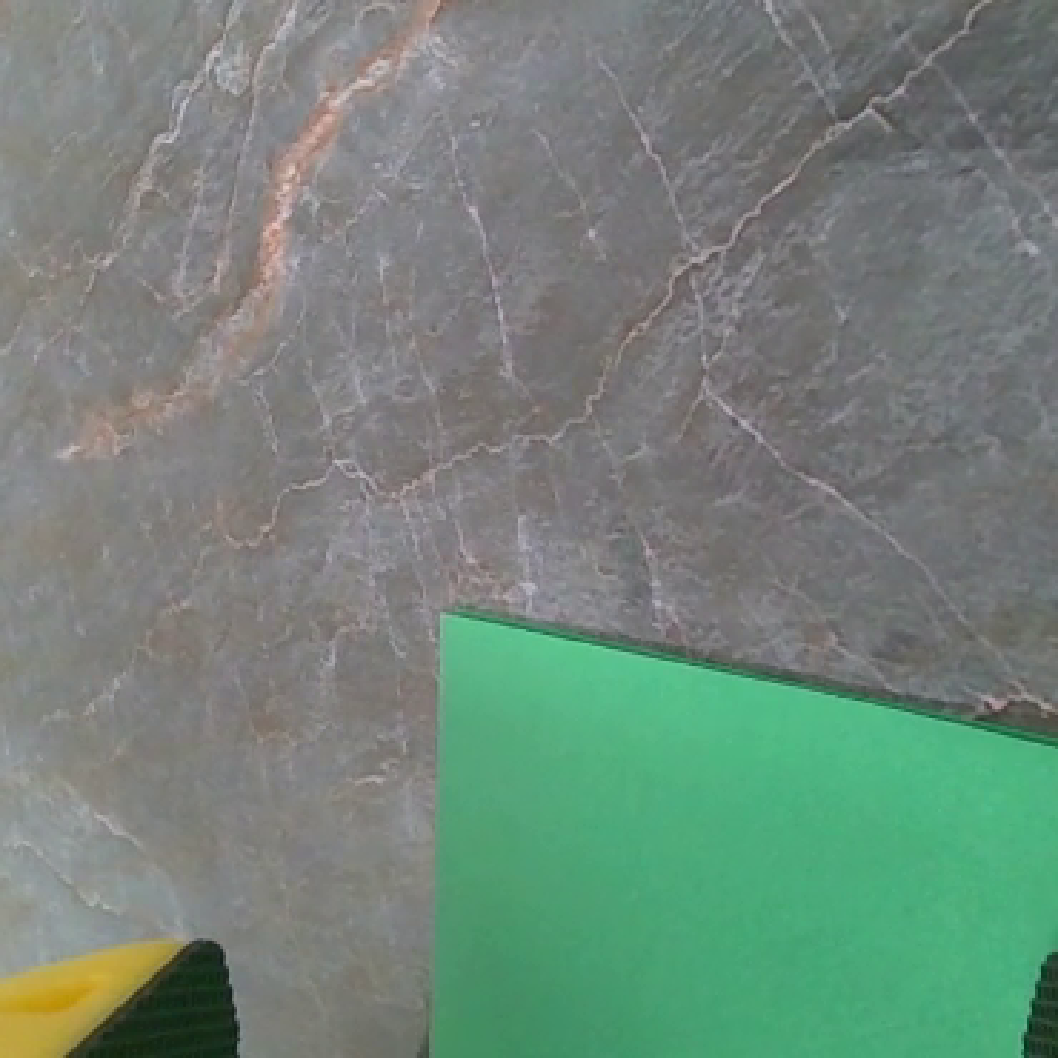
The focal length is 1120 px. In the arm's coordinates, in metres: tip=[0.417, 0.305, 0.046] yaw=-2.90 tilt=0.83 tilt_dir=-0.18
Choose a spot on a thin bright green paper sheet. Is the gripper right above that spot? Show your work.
Thin bright green paper sheet: pixel (747, 913)
Spot straight below the gripper: (804, 905)
Offset right in the picture ~ -0.007 m
Offset up in the picture ~ -0.003 m
Picture right, in the arm's axes = (cos(yaw), sin(yaw)) = (cos(-2.90), sin(-2.90)) = (-0.971, -0.239)
Picture up, in the arm's axes = (-sin(yaw), cos(yaw)) = (0.239, -0.971)
Move = offset right * picture right + offset up * picture up = -0.007 * (-0.971, -0.239) + (-0.003) * (0.239, -0.971) = (0.006, 0.005) m
Goal = tip + move = (0.417, 0.305) + (0.006, 0.005) = (0.423, 0.310) m
Length of the move = sqrt(0.006**2 + 0.005**2) = 0.008 m
Lined up (within 0.02 m)? 0.008 < 0.02, so yes
